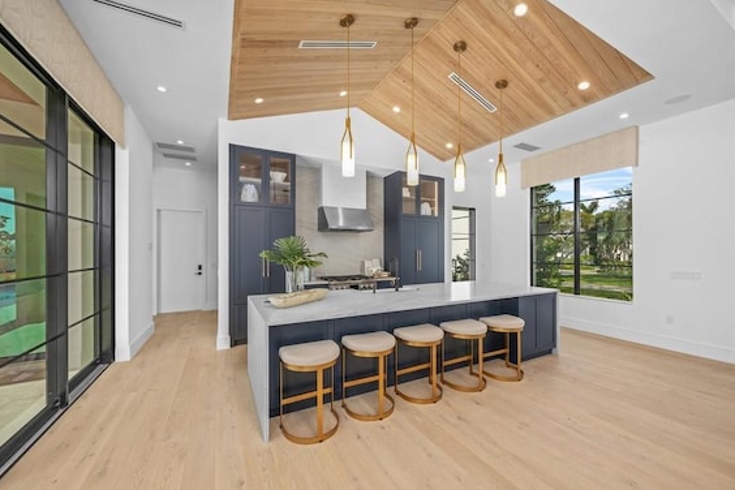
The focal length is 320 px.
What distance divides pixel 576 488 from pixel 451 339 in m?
1.76

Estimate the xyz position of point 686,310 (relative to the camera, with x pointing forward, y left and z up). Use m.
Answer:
(4.03, -4.10, -0.85)

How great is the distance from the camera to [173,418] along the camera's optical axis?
8.09ft

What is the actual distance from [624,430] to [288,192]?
4.54 m

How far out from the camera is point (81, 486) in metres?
1.74

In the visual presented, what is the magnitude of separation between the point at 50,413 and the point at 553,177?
6.92 metres

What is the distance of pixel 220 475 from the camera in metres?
1.84

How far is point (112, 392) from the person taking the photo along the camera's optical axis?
2.92 meters

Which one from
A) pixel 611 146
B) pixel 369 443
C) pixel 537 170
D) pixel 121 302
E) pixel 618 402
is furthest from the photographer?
pixel 537 170

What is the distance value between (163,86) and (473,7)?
3.28m

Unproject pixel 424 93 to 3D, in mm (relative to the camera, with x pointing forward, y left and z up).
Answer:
(4591, -809, 2151)

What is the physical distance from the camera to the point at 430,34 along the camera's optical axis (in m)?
3.51

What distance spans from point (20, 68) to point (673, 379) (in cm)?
609

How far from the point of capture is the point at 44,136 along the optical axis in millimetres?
2495

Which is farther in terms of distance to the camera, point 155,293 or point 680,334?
point 155,293

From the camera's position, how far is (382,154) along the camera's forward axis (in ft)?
18.5

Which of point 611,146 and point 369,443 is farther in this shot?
point 611,146

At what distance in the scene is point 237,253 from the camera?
4.47m

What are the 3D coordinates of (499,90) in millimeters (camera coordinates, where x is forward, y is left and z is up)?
(4078, -1677, 1949)

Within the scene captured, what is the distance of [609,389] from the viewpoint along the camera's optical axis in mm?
2961

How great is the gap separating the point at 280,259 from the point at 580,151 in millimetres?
5007

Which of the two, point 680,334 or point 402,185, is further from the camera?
point 402,185

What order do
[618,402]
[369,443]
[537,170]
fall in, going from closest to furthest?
1. [369,443]
2. [618,402]
3. [537,170]
